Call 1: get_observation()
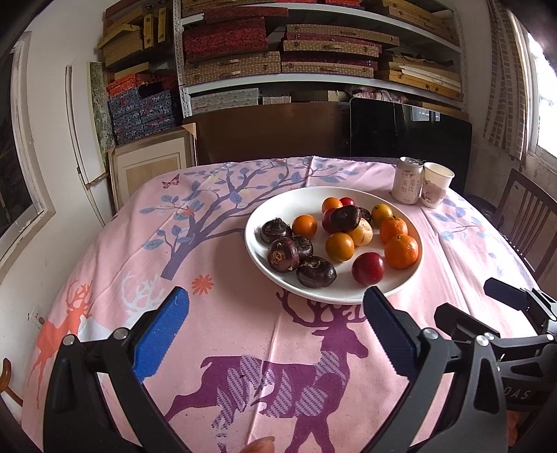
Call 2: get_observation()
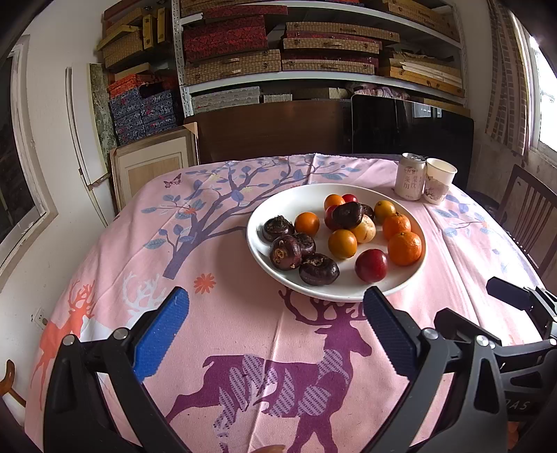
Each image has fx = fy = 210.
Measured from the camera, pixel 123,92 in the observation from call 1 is 36.8 in away.
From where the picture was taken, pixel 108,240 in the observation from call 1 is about 13.0 in away.
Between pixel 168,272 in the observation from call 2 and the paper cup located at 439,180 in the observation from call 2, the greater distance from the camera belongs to the paper cup located at 439,180 in the observation from call 2.
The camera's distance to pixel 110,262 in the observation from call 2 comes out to 11.2 in.
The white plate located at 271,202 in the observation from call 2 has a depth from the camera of 13.9 in.
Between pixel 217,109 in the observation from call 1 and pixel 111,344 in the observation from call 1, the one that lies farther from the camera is pixel 217,109 in the observation from call 1.
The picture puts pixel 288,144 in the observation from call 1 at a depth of 44.2 in.
